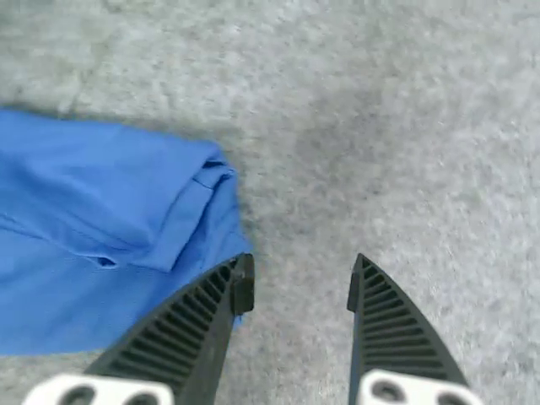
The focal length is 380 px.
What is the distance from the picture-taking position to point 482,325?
0.880 feet

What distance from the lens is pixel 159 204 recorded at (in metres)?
0.20

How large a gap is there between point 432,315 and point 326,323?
0.250 ft

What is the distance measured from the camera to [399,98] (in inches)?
9.78

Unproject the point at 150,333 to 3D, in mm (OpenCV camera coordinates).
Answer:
(-30, 31, 90)

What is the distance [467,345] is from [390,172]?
0.13m

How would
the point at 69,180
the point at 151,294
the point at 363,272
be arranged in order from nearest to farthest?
the point at 363,272 → the point at 69,180 → the point at 151,294

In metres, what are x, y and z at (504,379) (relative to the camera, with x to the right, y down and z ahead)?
(0.163, 0.127, 0.274)

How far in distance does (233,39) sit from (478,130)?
0.570ft

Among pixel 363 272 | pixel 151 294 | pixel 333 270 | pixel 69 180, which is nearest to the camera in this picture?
pixel 363 272

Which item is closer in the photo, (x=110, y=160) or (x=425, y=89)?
(x=110, y=160)

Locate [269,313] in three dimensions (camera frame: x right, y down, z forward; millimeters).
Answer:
(-6, 69, 238)

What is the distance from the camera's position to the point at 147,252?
0.680 ft

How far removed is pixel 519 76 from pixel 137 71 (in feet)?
0.83

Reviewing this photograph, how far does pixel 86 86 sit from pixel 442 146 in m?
0.22

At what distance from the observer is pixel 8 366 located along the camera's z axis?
21.1 cm

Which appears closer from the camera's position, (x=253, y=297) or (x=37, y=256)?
(x=253, y=297)

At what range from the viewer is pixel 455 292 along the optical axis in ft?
0.86

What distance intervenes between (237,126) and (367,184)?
9.1 centimetres

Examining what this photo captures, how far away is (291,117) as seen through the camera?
9.26 inches

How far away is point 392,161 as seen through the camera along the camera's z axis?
0.25 metres

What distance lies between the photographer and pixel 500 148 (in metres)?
0.27

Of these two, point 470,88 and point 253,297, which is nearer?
point 253,297
